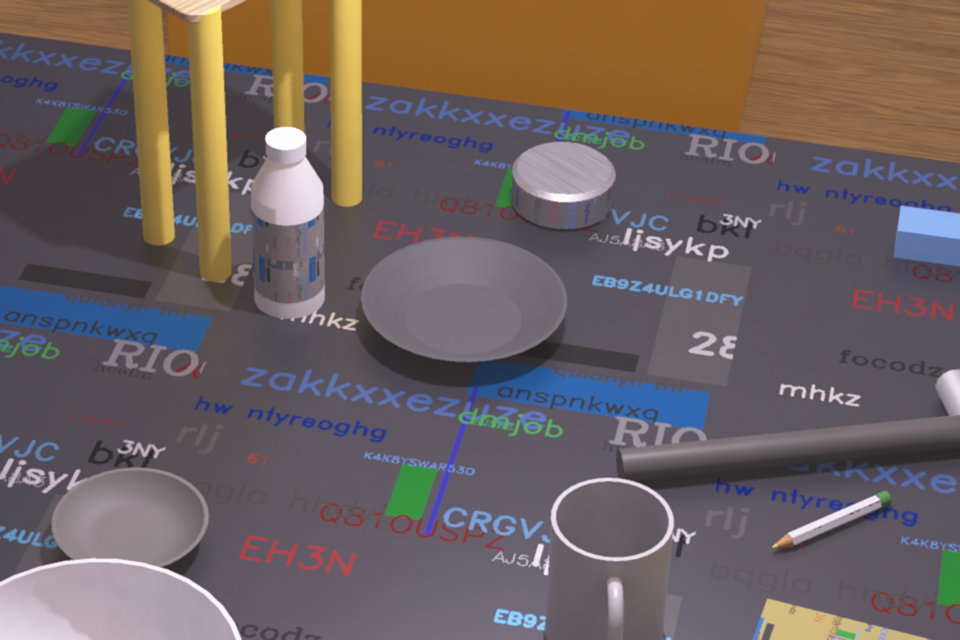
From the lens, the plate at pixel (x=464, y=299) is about 2.00 m away.
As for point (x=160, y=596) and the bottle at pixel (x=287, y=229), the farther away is the bottle at pixel (x=287, y=229).
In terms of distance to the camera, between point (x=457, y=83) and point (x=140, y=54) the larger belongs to point (x=457, y=83).
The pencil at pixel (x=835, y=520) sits 1.80 m from the camera.
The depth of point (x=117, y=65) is 2.26 m.
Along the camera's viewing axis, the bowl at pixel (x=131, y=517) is 1.79 m out.
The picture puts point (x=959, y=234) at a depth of 2.05 m.
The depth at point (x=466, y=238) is 2.03 m.
